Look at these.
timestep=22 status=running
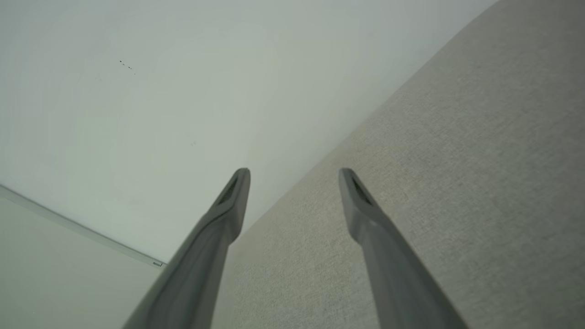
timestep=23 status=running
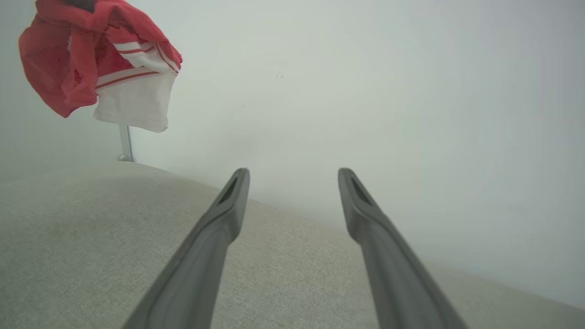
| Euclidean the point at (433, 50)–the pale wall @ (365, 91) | 14.5 centimetres |
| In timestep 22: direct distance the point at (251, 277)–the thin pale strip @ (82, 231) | 93.6 centimetres |
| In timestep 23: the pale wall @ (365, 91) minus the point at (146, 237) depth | 18.8 centimetres |
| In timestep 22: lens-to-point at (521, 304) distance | 12.7 centimetres |
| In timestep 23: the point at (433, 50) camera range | 42.0 centimetres |
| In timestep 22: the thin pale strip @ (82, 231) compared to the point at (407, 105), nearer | The point at (407, 105) |
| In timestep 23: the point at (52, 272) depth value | 22.7 centimetres |
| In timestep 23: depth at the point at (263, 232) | 35.0 centimetres |
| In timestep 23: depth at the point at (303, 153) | 58.5 centimetres |
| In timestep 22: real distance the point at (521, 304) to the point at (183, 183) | 83.0 centimetres |
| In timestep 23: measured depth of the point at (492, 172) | 42.6 centimetres |
